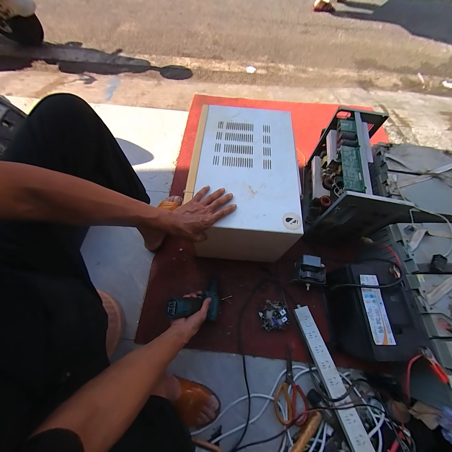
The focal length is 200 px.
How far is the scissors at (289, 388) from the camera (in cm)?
62.0
